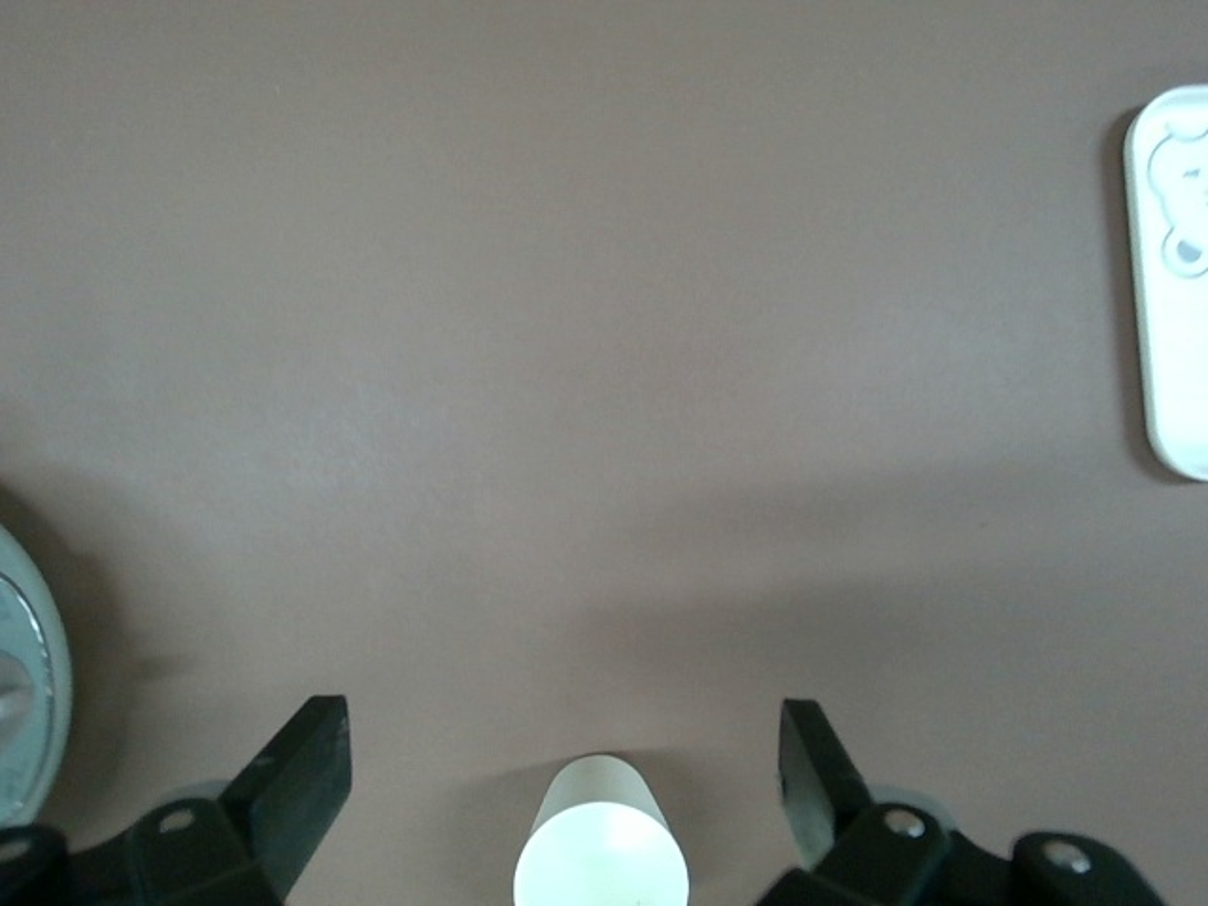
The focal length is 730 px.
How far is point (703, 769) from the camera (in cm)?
40.4
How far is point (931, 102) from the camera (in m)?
0.415
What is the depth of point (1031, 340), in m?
0.416
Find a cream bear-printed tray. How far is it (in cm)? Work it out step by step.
Location: (1167, 380)
Endpoints: (1165, 91), (1165, 467)
Span in the image = 467 − 91 = 376 px
Actual span ≈ 21.3 cm
Depth = focal length × actual span ÷ span in the image = 730 × 21.3 ÷ 376 = 41.4 cm
